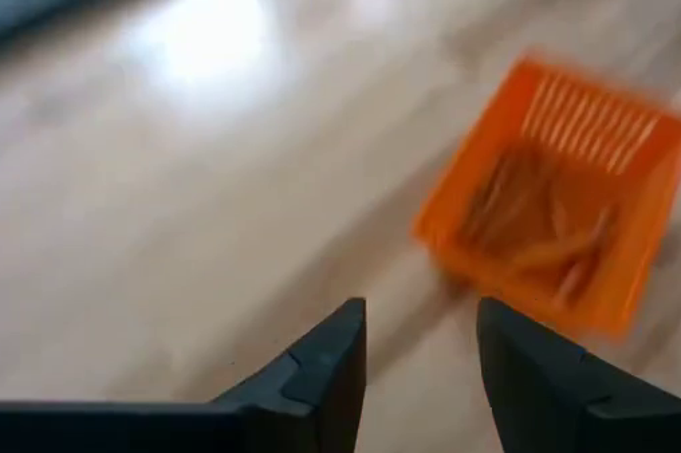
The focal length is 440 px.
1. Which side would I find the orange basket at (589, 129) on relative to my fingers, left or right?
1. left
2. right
2
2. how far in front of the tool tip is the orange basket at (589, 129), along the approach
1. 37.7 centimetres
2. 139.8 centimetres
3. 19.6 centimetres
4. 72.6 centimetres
3
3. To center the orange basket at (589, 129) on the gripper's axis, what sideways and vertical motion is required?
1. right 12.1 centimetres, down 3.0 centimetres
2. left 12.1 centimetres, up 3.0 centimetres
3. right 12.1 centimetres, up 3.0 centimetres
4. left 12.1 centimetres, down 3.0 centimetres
3
